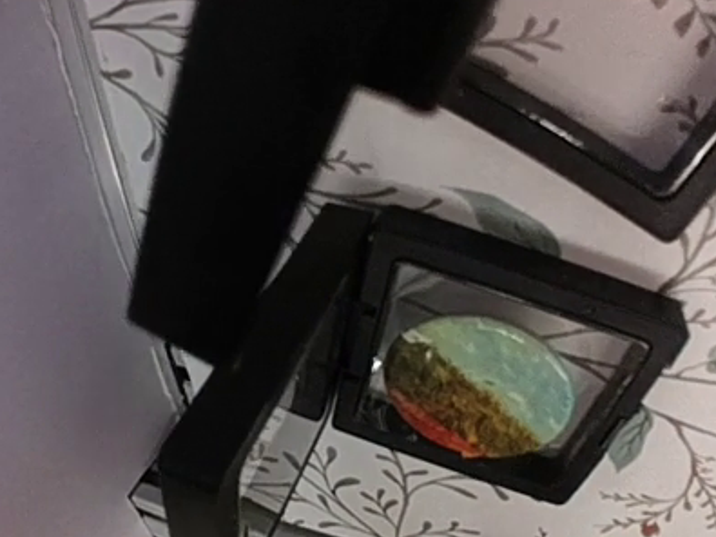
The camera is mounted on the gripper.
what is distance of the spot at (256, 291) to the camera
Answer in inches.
1.7 inches.

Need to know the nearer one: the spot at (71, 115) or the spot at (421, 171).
The spot at (421, 171).

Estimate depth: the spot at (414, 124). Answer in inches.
4.6 inches.

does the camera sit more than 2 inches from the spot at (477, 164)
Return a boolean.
True

